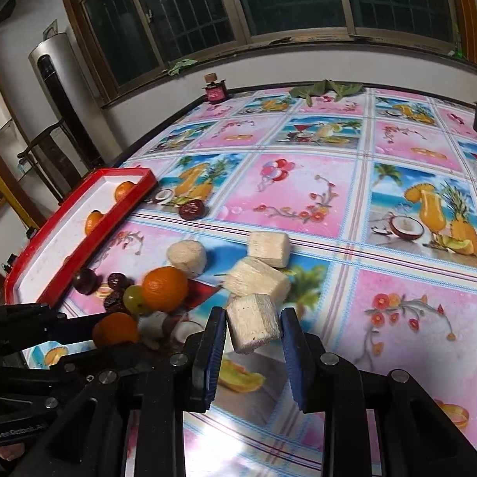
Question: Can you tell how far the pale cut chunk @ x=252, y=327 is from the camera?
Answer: 11 cm

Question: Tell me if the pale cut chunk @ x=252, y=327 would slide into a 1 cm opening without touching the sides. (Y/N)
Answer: N

